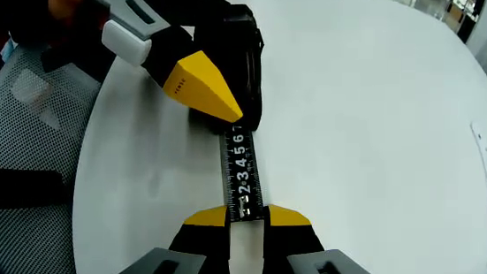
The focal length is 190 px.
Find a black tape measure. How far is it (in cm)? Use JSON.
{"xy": [240, 178], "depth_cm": 11.8}
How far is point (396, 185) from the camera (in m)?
0.124
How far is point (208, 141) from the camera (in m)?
0.160
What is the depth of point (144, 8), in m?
0.089
